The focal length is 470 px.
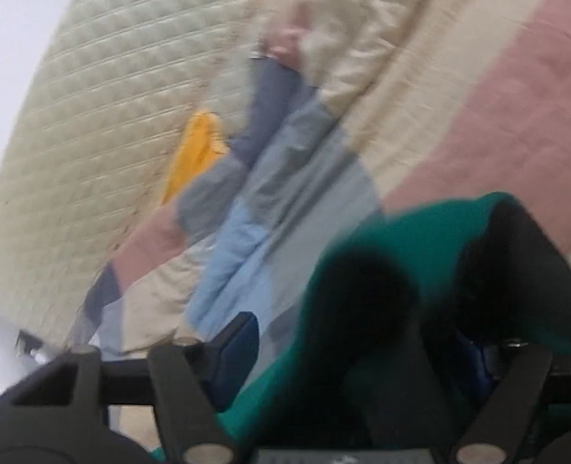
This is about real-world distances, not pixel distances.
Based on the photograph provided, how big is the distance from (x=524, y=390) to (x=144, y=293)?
75.6 centimetres

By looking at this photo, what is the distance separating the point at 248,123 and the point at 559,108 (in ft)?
1.428

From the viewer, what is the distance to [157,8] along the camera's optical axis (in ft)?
2.777

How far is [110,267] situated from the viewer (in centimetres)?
85.1

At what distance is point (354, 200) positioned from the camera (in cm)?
42.9

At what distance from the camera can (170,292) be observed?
28.08 inches

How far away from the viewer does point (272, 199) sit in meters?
0.564

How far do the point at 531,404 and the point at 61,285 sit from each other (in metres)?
1.253

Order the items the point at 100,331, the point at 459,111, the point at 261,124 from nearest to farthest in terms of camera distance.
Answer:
the point at 459,111, the point at 261,124, the point at 100,331

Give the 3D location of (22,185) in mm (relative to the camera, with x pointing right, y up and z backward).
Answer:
(-654, 105, -1011)

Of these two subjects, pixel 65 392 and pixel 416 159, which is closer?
pixel 65 392

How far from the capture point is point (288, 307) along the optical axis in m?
0.446

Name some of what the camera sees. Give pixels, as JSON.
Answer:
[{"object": "sweatshirt", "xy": [401, 257]}]

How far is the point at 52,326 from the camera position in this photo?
1196mm

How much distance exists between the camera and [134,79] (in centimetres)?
91.0

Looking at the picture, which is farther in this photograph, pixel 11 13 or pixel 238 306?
pixel 11 13

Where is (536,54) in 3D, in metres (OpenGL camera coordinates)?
(0.178, 0.129, -0.281)

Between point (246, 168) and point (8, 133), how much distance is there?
2.765ft
